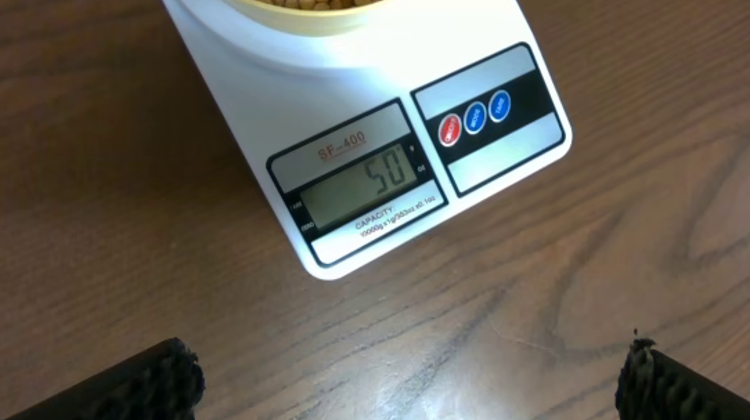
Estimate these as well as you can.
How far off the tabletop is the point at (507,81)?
Its height is 2.0 cm.
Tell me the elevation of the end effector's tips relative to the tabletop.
The tips are 12.7 cm up.
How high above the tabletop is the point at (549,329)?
It's 0.0 cm up.
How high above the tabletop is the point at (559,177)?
Its height is 0.0 cm.
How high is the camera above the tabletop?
The camera is at 22.3 cm.
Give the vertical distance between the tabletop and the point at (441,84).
Its height is 2.2 cm.
